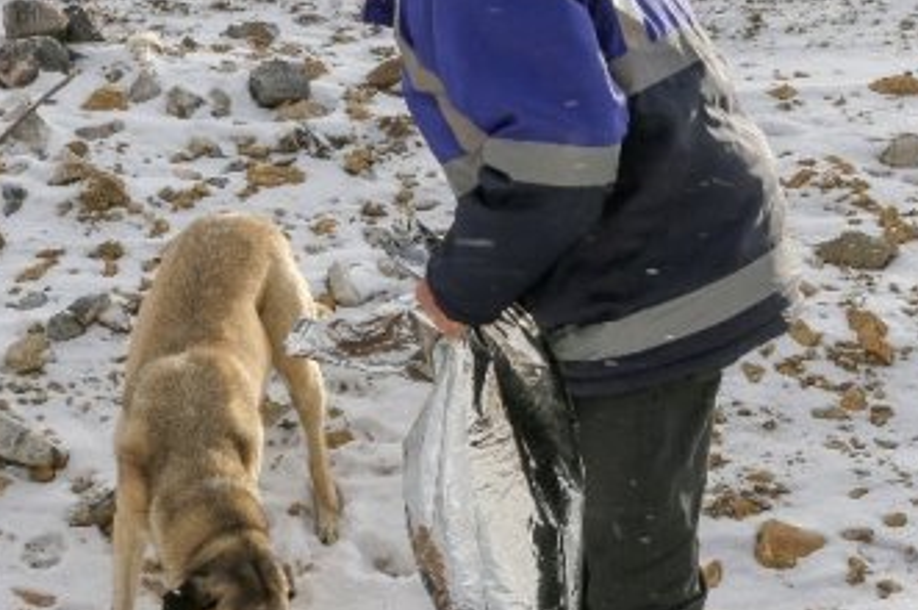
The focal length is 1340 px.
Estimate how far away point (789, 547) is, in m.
4.723
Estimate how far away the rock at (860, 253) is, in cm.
635.2
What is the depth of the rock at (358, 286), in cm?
637.1
